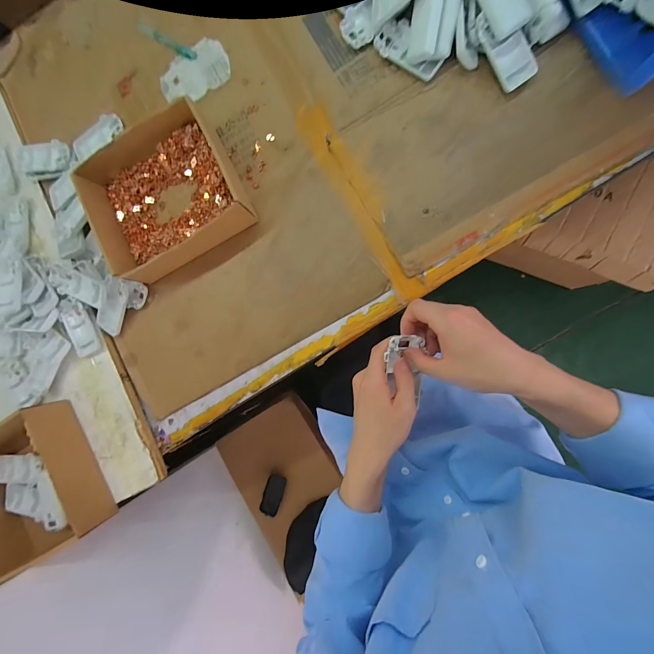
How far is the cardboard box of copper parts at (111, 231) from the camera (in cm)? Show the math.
Edges: (94, 233), (227, 156)
True size across the view ~ 22.7 cm
Size in pixels = sqrt((227 - 94)**2 + (233 - 156)**2) = 154 px
Focal length ~ 310 px
Distance from the camera = focal length * true size / size in pixels = 310 * 22.7 / 154 = 45.7 cm
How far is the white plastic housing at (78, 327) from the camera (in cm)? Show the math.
Edges: (67, 297), (93, 355)
True size across the view ~ 10.4 cm
Size in pixels = sqrt((93 - 67)**2 + (355 - 297)**2) = 64 px
Distance from the camera = focal length * true size / size in pixels = 310 * 10.4 / 64 = 50.4 cm
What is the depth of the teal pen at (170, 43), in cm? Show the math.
Edges: (138, 26), (196, 58)
True size across the view ~ 10.7 cm
Size in pixels = sqrt((196 - 138)**2 + (58 - 26)**2) = 66 px
Distance from the camera = focal length * true size / size in pixels = 310 * 10.7 / 66 = 50.3 cm
